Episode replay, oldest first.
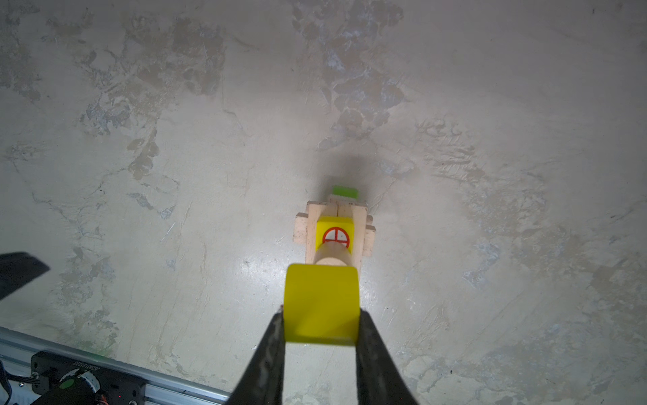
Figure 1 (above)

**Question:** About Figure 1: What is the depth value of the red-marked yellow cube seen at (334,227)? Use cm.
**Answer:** It's 17.5 cm away.

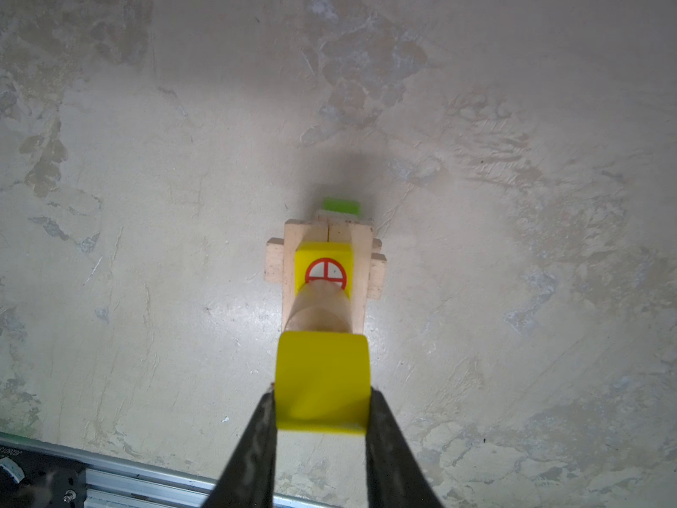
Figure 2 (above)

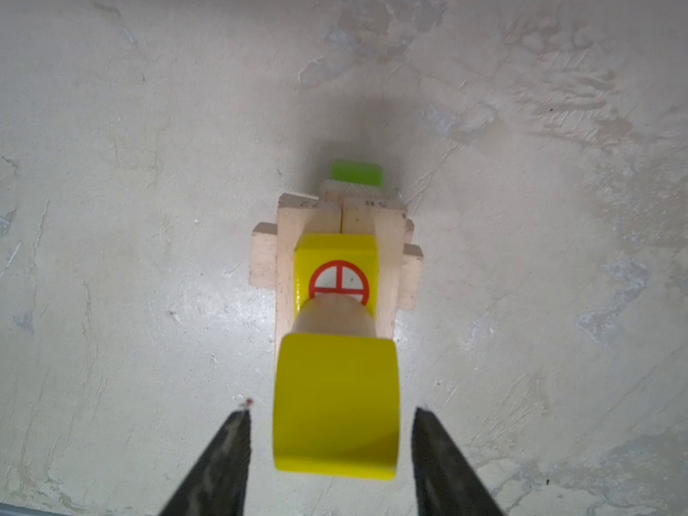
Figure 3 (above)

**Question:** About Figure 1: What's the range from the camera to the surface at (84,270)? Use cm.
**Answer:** Roughly 35.3 cm from the viewpoint.

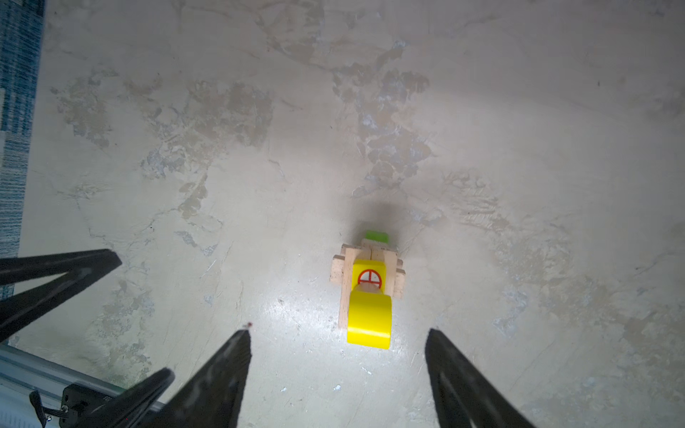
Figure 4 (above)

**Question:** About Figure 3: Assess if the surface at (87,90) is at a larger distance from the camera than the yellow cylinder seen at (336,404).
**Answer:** yes

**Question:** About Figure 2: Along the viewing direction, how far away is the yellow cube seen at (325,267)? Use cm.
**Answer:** That's 14.1 cm.

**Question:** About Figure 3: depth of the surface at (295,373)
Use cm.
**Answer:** It's about 9.3 cm away.

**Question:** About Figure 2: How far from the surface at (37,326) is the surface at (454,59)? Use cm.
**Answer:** It's about 47.5 cm.

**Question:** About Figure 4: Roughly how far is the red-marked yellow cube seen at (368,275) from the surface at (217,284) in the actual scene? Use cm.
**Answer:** They're about 26.8 cm apart.

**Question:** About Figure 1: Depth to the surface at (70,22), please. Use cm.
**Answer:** 30.3 cm.

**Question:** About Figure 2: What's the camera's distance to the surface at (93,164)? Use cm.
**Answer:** 25.1 cm, roughly.

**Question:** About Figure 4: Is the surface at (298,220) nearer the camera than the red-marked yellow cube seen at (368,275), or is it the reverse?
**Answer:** The red-marked yellow cube seen at (368,275) is in front.

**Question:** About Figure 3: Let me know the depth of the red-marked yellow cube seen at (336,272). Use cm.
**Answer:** Its depth is about 12.8 cm.

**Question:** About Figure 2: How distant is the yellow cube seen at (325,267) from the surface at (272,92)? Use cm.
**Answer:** It comes to 16.9 cm.

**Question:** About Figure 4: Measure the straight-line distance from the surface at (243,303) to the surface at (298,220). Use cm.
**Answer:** roughly 14.6 cm

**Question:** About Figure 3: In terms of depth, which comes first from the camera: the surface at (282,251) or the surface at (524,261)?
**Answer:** The surface at (282,251), it seems.

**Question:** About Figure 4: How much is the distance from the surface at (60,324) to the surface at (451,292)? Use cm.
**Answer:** I'd say 63.8 cm.

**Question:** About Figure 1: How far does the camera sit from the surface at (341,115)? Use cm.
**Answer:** About 28.0 cm from the camera.

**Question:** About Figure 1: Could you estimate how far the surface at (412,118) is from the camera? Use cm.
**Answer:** Depth: 27.1 cm.

